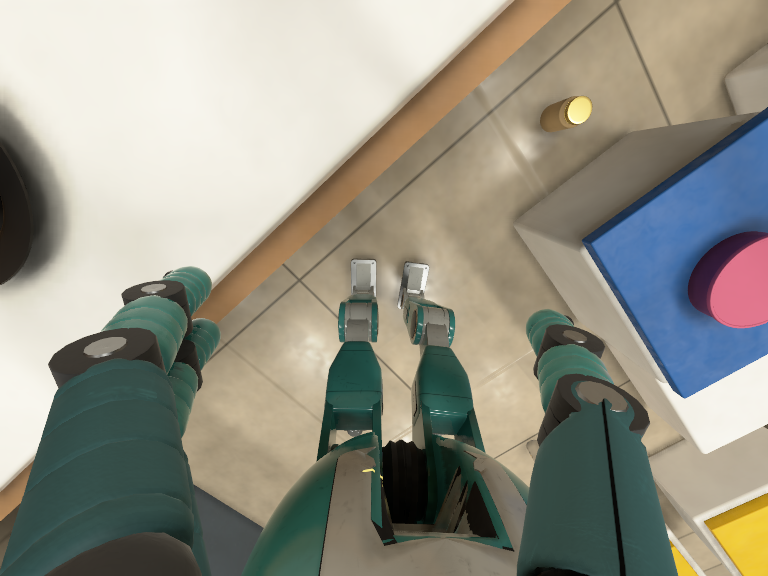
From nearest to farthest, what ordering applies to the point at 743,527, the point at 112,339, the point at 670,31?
1. the point at 112,339
2. the point at 670,31
3. the point at 743,527

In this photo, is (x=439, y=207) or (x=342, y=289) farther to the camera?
(x=342, y=289)

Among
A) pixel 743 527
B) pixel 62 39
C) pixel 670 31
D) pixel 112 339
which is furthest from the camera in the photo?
pixel 743 527

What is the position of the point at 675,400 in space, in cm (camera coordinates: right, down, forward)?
(106.1, 40.9, 109.5)

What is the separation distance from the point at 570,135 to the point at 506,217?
1.074ft

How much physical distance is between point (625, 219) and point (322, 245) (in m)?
0.91

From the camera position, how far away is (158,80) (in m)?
0.23

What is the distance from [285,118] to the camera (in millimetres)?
236

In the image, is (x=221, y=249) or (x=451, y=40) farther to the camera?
(x=221, y=249)

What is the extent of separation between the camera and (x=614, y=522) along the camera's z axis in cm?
4.8

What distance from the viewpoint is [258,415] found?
143.4 cm

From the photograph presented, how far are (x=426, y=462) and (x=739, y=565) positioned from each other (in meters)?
2.05

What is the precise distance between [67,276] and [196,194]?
5.99 inches

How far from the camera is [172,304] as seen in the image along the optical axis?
0.295 ft

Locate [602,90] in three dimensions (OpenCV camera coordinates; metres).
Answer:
(0.711, -0.642, 0.979)

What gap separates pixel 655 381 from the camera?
3.558 ft

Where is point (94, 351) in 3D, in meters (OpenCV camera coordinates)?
(-0.060, 0.013, 0.063)

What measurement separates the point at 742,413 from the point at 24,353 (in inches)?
76.14

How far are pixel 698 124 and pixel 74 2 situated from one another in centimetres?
121.2

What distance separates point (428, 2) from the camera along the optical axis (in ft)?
0.69

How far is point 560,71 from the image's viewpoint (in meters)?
0.96

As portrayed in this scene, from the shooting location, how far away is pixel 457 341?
131.0cm

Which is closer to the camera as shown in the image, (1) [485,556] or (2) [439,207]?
(1) [485,556]
